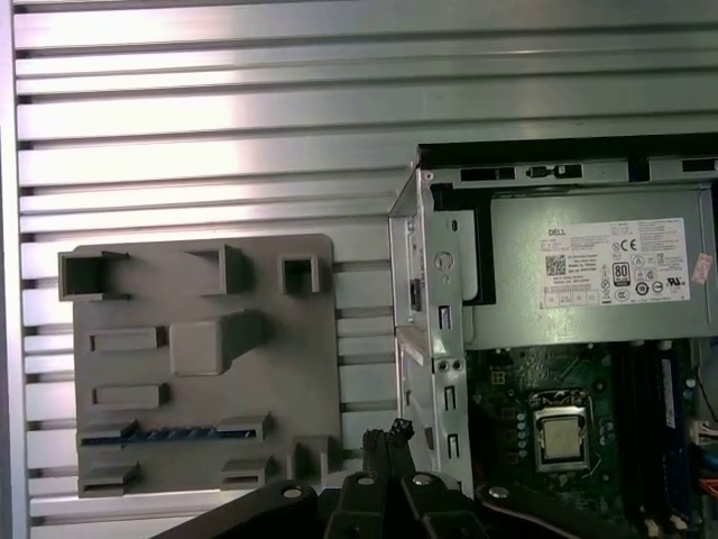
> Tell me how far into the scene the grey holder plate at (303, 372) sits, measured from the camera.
37.1 cm
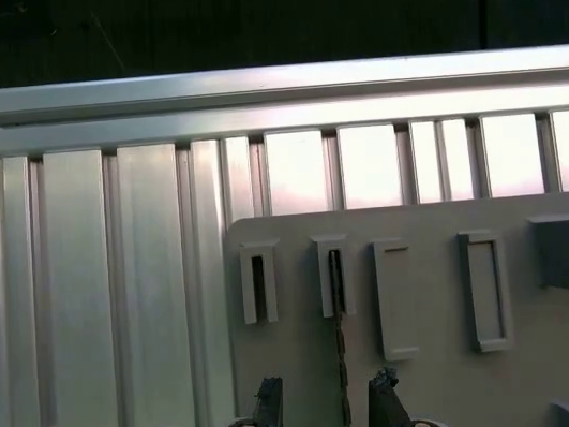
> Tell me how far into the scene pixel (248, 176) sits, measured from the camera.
22.7 cm
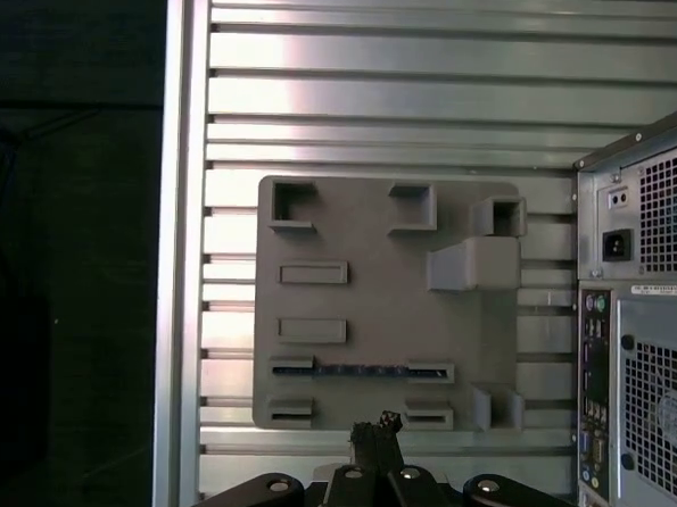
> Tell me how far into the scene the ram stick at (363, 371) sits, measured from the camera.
36.0 cm
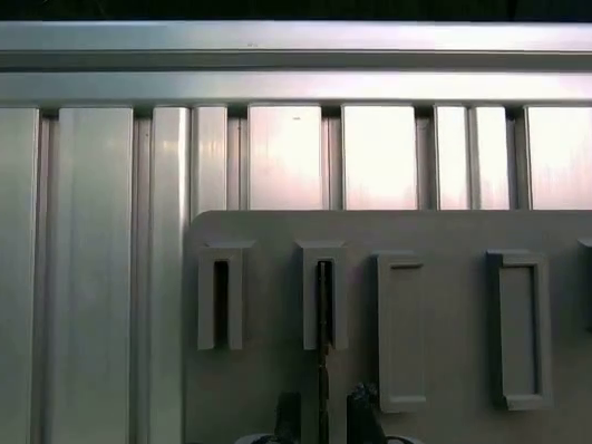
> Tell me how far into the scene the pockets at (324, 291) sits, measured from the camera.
16.1 cm
